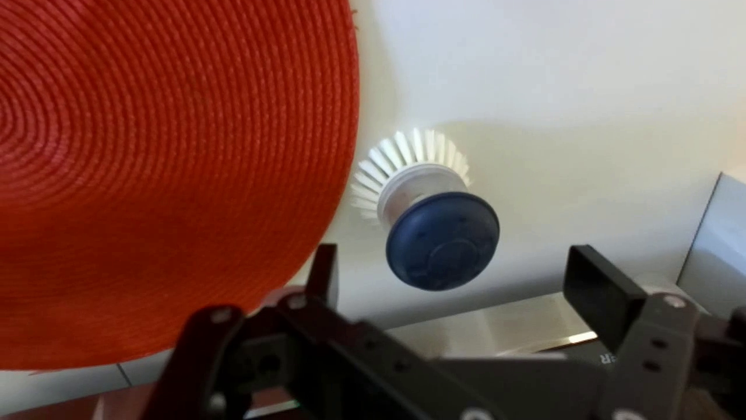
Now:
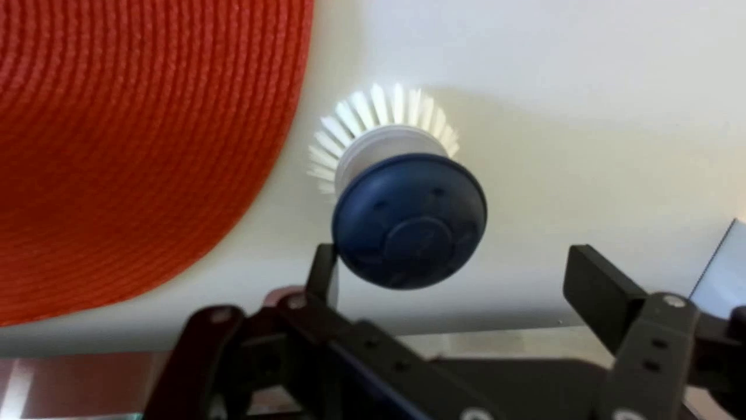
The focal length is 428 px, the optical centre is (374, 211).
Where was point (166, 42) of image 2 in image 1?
[252, 125]
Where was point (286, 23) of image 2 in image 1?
[340, 94]
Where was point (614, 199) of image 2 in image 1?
[615, 175]
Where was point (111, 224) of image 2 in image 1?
[220, 265]
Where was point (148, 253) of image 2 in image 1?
[250, 282]
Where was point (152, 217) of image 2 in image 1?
[251, 254]
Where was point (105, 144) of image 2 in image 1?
[213, 206]
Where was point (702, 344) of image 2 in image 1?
on the gripper
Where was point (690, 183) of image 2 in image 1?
[678, 151]
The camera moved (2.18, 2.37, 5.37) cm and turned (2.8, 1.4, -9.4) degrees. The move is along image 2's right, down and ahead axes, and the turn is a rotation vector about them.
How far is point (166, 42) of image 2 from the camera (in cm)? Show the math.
In image 1: (252, 125)
Lens distortion: small
With the camera's turn undone = (252, 125) rotated by (-2.8, -1.4, 9.4) degrees = (256, 126)
Parallax in x = 256 - 166 = 90 px
Pixels from centre = 256 - 374 = -118 px
Depth = (focal length * move right - pixels from centre * move ahead) / parallax = (428 * 2.18 - (-118) * 5.37) / 90 = (933.04 - (-633.66)) / 90 = 1566.7 / 90 = 17.4 cm
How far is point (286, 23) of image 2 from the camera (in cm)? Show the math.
In image 1: (340, 94)
Lens distortion: small
With the camera's turn undone = (340, 94) rotated by (-2.8, -1.4, 9.4) degrees = (348, 111)
Parallax in y = 111 - 23 = 88 px
Pixels from centre = 111 - 211 = -100 px
Depth = (focal length * move down - pixels from centre * move ahead) / parallax = (428 * 2.37 - (-100) * 5.37) / 88 = (1014.36 - (-537)) / 88 = 1551.36 / 88 = 17.6 cm
